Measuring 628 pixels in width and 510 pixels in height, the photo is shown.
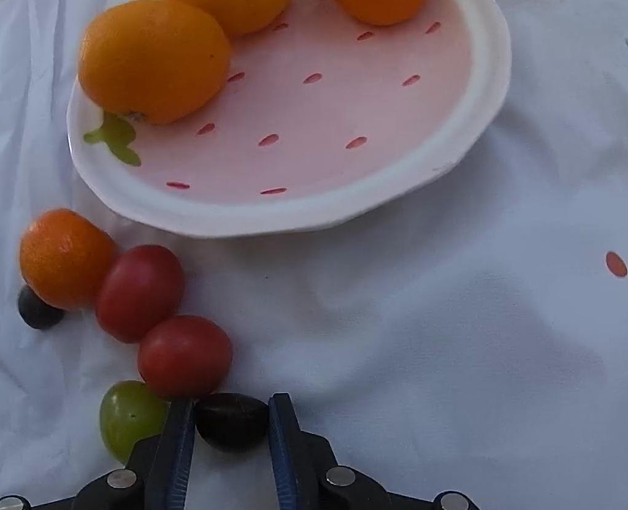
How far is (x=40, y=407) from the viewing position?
12.9cm

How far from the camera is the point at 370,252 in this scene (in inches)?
4.75

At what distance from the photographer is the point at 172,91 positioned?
0.423 feet

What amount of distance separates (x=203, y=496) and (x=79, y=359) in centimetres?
8.2

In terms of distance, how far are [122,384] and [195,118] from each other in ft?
0.392

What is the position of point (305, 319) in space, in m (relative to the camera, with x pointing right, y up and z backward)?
(-0.003, -0.021, -0.123)

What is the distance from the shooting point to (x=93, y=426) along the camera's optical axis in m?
0.125

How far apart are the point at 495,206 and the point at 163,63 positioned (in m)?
0.124

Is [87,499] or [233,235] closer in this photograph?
[87,499]

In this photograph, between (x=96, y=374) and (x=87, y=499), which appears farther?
(x=96, y=374)

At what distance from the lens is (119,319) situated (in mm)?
120

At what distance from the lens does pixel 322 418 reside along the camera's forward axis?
11.1 centimetres

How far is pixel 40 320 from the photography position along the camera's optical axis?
0.444 feet

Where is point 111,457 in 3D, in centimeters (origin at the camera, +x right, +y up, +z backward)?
(-7.8, -8.0, -11.8)

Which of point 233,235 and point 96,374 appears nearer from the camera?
point 233,235

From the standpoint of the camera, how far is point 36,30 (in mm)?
188

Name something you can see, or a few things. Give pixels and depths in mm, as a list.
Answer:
- pink strawberry-shaped plate [461, 106]: 115 mm
- green grape [128, 417]: 112 mm
- mandarin [65, 258]: 120 mm

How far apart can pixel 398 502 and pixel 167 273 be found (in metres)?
0.103
